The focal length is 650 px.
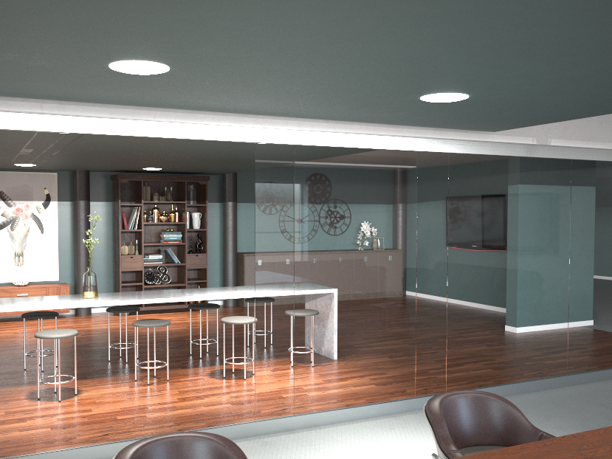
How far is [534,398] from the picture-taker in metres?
5.12

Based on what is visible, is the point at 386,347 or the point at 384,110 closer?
the point at 384,110

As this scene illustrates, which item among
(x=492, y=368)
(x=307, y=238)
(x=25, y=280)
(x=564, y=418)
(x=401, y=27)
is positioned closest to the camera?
(x=401, y=27)

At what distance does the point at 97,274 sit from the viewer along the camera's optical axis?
9.36 metres

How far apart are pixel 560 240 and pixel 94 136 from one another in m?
3.83

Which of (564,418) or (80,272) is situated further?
(80,272)

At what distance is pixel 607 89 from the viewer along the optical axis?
10.7 feet

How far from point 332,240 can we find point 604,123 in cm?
269

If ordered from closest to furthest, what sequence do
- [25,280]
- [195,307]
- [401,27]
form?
[401,27], [195,307], [25,280]

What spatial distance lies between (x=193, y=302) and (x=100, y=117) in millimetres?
6179

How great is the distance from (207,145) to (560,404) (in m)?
3.55

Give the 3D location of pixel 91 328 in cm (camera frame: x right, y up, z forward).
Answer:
(-266, -123, 804)

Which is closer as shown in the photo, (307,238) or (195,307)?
(307,238)

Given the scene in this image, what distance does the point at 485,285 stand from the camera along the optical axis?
5053 mm

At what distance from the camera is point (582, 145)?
5.38 metres

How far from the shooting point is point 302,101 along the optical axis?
354 centimetres

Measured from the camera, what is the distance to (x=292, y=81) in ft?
9.88

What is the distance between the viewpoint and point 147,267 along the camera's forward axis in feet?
31.6

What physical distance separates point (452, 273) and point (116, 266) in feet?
19.0

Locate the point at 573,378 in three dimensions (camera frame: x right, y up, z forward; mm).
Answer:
(2228, -1239, 5500)

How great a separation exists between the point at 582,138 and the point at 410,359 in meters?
2.32

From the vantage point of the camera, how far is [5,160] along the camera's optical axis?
24.1ft

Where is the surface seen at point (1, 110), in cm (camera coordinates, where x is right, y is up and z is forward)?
(-159, 62, 339)
